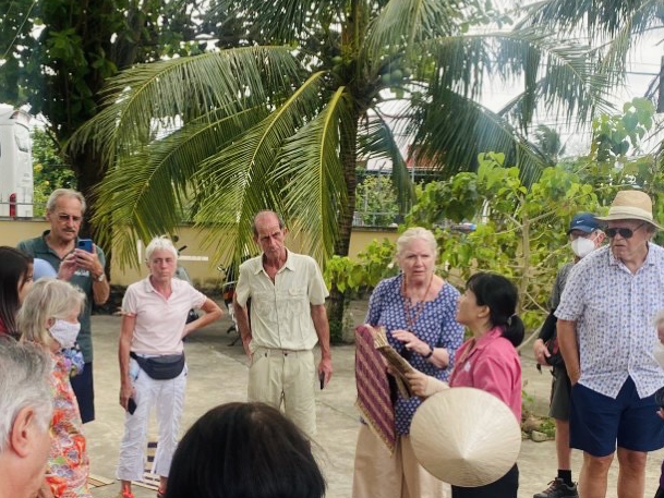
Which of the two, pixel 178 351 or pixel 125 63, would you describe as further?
pixel 125 63

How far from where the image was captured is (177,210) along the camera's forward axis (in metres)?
10.9

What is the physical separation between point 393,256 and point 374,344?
4.14 meters

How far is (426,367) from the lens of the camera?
4.95 m

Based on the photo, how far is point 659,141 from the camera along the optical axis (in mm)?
13401

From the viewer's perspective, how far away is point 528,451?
7.78 m

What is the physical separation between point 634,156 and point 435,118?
9.44 ft

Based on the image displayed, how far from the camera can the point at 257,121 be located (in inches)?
435

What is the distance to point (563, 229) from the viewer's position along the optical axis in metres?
8.16

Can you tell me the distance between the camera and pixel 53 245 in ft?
18.3

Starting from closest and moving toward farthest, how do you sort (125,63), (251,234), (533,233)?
(533,233) < (251,234) < (125,63)

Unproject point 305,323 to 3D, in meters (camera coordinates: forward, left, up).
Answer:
(5.93, 0.15, -0.42)

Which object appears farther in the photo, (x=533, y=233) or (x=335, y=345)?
(x=335, y=345)

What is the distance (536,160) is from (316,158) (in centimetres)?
251

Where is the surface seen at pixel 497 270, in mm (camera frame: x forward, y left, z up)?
(7920, -1231, -171)

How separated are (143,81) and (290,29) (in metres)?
2.01

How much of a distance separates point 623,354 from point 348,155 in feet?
21.6

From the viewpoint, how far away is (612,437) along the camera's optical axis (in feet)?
16.5

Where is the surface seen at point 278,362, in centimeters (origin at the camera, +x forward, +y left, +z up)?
(591, 31, -65)

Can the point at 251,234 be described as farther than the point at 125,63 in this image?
No

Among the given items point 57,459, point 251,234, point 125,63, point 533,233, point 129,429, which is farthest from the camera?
point 125,63

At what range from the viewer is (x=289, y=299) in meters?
5.89

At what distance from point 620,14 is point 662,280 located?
9.45 meters
